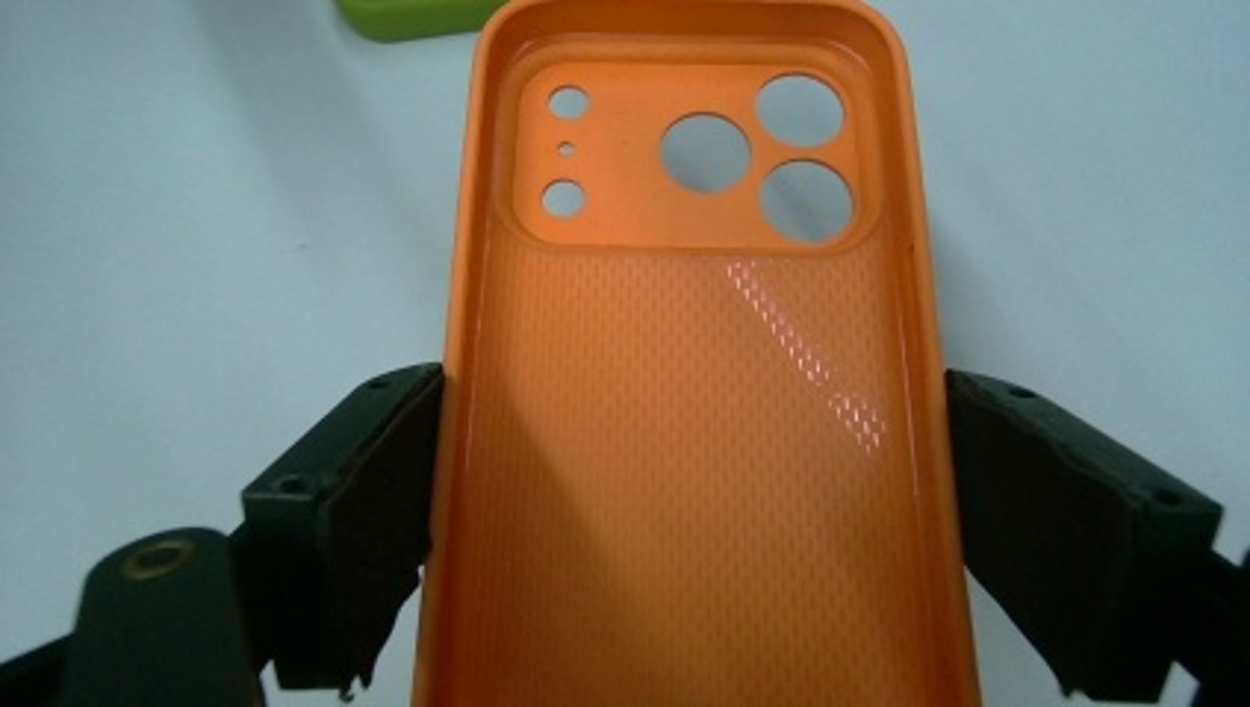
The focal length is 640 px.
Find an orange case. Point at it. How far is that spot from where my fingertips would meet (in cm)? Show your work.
Where the fingertips would meet: pixel (675, 390), depth ≈ 11.2 cm
Orange case: pixel (697, 528), depth ≈ 8.4 cm
Ahead = object depth - fingertip depth = 8.4 - 11.2 = -2.8 cm
Right of the fingertips ≈ 0.1 cm
Down from the fingertips ≈ 1.6 cm
Distance = sqrt(ahead^2 + right^2 + down^2) = sqrt((-2.8)^2 + 0.1^2 + 1.6^2) = 3.2 cm
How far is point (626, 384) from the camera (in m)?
0.090
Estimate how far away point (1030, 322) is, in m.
0.163
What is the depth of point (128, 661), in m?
0.043
